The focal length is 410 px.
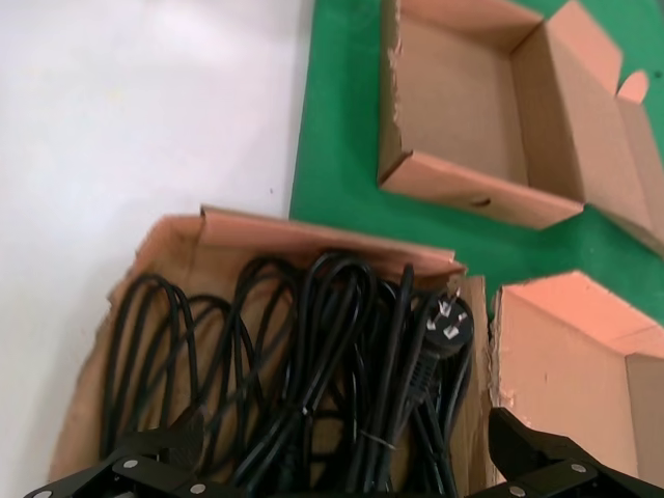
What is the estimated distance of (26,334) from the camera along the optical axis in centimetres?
23.3

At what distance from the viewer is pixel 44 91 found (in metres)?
0.29

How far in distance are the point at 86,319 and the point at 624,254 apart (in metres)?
0.48

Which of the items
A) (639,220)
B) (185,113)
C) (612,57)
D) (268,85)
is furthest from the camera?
(612,57)

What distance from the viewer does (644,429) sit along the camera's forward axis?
341 mm

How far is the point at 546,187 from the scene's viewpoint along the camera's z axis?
389 millimetres

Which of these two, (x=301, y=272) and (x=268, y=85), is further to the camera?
(x=268, y=85)

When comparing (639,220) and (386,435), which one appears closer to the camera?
(386,435)

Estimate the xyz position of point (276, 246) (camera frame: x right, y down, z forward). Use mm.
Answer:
(-39, -3, 277)

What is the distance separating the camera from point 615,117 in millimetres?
499

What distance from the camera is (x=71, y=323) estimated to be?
0.24 metres

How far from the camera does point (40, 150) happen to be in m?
0.27

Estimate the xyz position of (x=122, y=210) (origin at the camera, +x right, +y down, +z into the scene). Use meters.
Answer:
(-0.145, -0.028, 0.278)

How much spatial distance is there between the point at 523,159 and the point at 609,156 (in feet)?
0.36

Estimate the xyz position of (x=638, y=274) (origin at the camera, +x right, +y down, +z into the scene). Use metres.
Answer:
(0.311, 0.024, 0.410)

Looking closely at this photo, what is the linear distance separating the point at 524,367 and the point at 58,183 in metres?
0.35

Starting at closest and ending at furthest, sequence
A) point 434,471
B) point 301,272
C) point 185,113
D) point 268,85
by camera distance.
point 434,471 < point 301,272 < point 185,113 < point 268,85

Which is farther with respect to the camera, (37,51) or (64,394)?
(37,51)

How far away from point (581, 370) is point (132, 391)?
335 millimetres

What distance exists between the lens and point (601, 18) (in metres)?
0.58

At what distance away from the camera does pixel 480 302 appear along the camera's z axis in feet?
0.98

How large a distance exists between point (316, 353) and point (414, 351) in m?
0.06

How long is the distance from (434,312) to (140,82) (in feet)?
0.93
